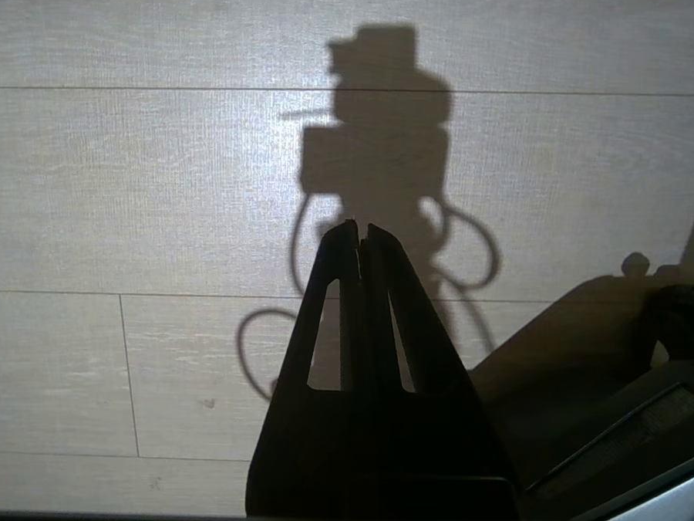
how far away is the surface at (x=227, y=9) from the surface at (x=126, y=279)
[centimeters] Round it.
~27 cm

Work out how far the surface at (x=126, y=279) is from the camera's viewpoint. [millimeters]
~486 mm

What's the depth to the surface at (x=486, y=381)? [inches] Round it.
~21 in

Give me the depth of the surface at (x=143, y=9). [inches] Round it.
~16 in

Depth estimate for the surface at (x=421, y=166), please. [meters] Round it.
~0.47 m

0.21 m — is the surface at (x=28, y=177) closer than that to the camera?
no

